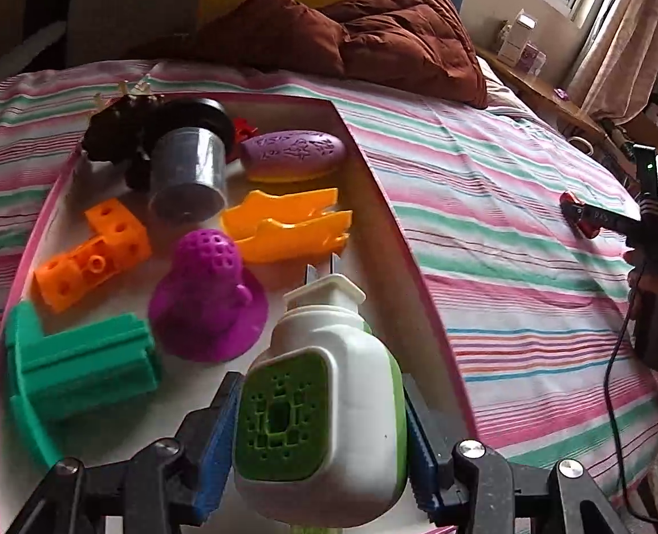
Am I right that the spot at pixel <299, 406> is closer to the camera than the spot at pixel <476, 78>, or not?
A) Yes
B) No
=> A)
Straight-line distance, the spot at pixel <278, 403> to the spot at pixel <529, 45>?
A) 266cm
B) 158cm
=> B)
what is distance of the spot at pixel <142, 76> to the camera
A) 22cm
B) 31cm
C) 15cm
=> B)
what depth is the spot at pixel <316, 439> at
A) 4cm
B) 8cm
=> B)
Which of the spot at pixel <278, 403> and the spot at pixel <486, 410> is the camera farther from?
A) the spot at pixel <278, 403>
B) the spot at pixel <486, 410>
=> B)
